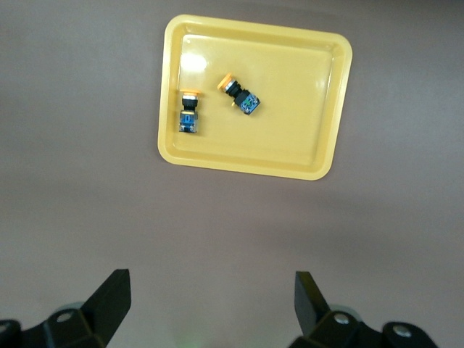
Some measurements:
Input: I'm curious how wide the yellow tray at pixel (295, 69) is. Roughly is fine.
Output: 33 cm
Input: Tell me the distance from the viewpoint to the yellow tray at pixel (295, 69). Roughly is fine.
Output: 52 cm
